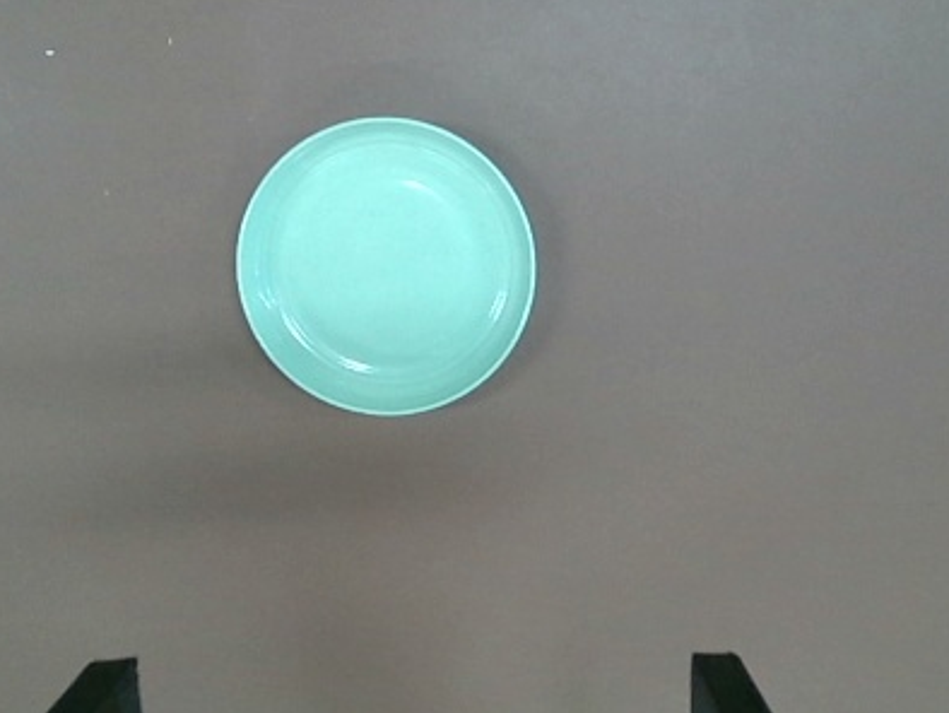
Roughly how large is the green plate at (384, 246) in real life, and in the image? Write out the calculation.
Real size ≈ 19.8 cm
Opposite edges: (237, 266), (535, 266)
Apparent size = 535 - 237 = 298 px
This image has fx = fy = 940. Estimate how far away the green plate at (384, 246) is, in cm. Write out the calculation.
Distance = focal length * real size / apparent size = 940 * 19.8 / 298 = 62.5 cm
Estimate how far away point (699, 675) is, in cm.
14.3
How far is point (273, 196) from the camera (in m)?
0.62
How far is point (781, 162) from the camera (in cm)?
62.3
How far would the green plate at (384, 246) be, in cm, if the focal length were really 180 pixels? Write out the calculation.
Distance = focal length * real size / apparent size = 180 * 19.8 / 298 = 12.0 cm
